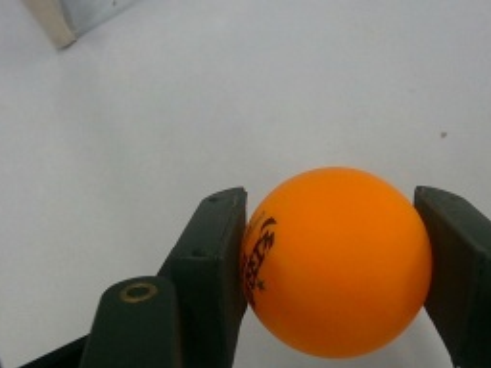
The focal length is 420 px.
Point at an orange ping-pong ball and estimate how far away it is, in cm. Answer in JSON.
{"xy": [336, 276], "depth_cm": 8.2}
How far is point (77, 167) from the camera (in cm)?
18.3
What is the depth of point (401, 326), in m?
0.089
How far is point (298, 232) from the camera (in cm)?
8.5
